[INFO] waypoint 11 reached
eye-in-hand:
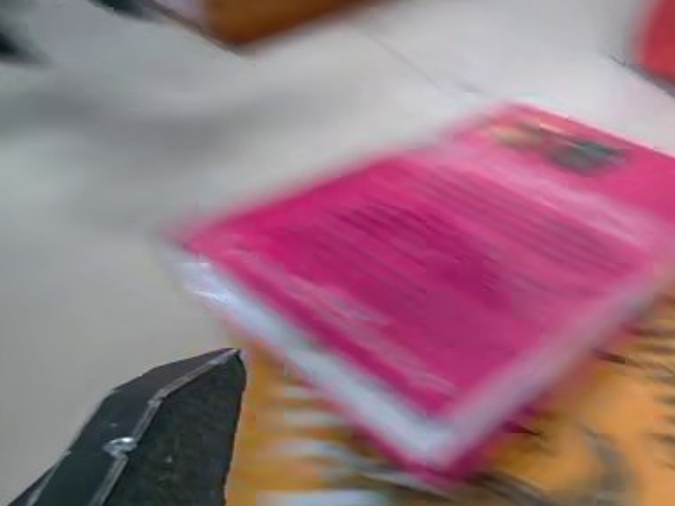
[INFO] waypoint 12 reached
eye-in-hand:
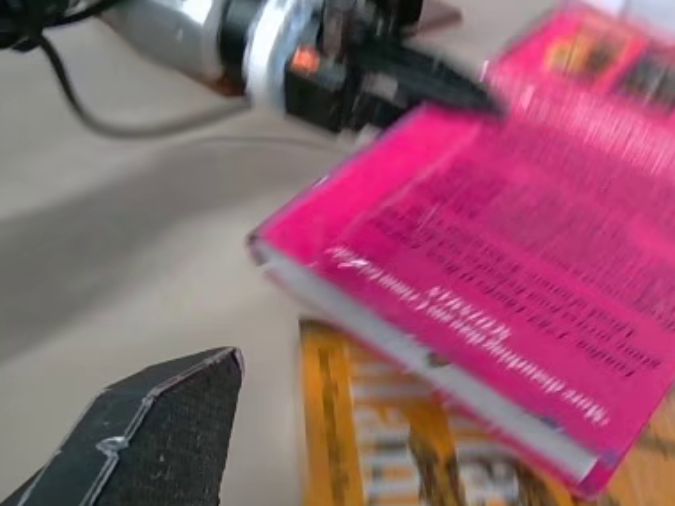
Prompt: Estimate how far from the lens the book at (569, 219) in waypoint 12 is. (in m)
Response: It's 0.28 m away.

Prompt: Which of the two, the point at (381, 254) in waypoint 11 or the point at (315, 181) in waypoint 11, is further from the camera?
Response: The point at (315, 181) in waypoint 11 is more distant.

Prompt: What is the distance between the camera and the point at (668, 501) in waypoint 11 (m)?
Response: 0.23 m or so.

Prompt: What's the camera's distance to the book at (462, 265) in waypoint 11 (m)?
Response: Depth: 0.29 m.

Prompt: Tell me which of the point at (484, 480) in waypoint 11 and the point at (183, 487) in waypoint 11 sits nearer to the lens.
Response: Should be the point at (183, 487) in waypoint 11.

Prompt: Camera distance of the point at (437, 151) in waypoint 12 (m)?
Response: That's 0.31 m.

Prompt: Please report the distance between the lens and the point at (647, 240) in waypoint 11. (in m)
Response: That's 0.29 m.

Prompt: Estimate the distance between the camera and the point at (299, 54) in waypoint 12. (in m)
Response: About 0.33 m from the camera.

